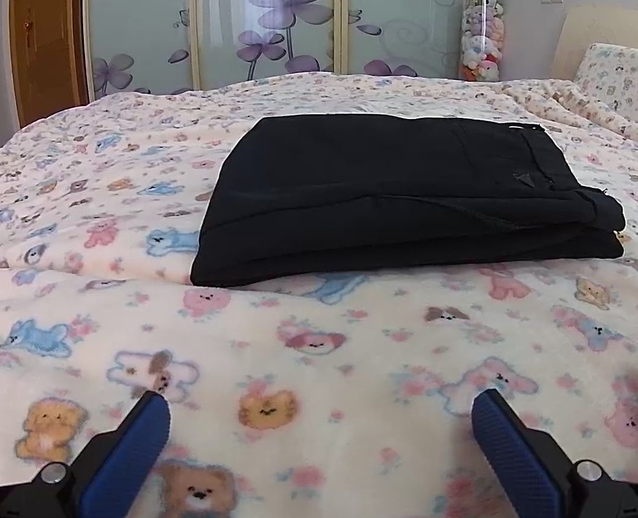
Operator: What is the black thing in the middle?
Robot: A folded piece of clothing
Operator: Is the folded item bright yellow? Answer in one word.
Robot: No
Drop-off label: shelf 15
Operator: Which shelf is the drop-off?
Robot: Shelf 15
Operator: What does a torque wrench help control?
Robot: How tightly a bolt is turned
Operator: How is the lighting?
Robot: Bright and fairly even
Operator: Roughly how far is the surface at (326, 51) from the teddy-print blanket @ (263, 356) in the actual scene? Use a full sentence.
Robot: The segment joining the surface at (326, 51) and the teddy-print blanket @ (263, 356) has a length of 2.19 m.
